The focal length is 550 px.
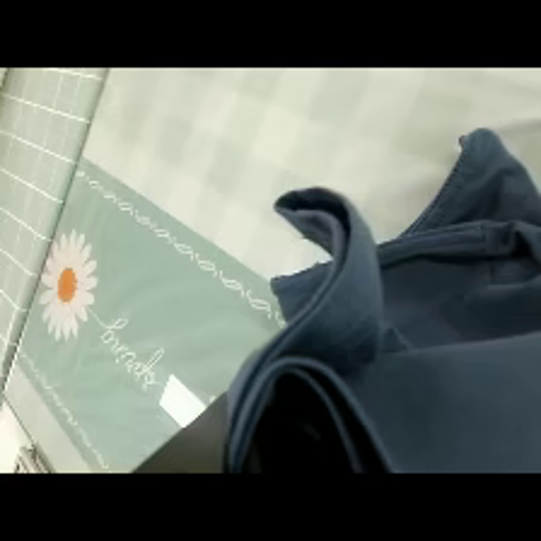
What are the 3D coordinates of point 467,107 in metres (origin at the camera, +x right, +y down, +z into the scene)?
(0.133, -0.111, 0.318)

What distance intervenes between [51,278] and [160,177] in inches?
9.07

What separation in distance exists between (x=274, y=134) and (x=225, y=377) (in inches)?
7.67

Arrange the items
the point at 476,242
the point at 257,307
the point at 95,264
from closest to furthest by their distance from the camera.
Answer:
1. the point at 476,242
2. the point at 257,307
3. the point at 95,264

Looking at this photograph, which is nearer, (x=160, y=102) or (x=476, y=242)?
(x=476, y=242)

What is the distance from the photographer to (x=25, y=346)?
71.6cm

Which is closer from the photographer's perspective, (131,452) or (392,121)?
(392,121)

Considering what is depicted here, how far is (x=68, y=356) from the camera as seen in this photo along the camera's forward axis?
633mm

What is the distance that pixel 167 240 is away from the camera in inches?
20.13

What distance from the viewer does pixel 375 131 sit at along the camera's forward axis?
359 mm

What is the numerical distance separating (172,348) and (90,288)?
0.527ft

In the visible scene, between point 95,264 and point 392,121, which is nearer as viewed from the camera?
point 392,121

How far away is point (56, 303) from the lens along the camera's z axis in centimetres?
66.1

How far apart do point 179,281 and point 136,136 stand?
169 mm

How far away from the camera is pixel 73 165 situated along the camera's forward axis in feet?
2.14

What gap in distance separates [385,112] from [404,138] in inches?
0.97

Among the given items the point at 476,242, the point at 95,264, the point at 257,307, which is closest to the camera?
the point at 476,242

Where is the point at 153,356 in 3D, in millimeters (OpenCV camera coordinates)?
(-76, 52, 516)

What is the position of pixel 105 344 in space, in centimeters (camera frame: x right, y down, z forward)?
(-13.5, 4.5, 57.6)

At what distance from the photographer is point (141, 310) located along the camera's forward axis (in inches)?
21.08

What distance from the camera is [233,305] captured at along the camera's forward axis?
445 millimetres

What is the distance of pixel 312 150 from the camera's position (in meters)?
0.40

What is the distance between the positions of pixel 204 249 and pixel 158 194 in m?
0.09
